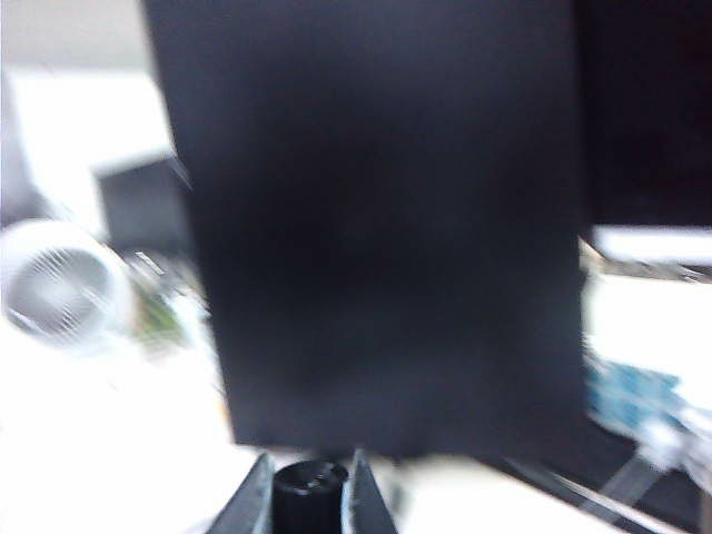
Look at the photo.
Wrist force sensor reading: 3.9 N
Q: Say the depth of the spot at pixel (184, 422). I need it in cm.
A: Approx. 72.9 cm.
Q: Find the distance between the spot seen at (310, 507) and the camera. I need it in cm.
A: Approx. 8.0 cm.
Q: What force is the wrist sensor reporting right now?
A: The wrist force sensor is reporting 3.9 N.
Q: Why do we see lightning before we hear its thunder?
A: Light travels much faster than sound, so the flash reaches us first.
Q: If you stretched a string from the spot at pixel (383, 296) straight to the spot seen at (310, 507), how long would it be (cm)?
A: Approx. 37.1 cm.
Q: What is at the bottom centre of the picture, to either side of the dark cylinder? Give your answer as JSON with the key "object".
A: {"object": "gripper fingers"}
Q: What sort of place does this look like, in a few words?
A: a bright, cluttered indoor room
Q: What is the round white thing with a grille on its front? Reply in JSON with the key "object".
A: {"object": "fan"}
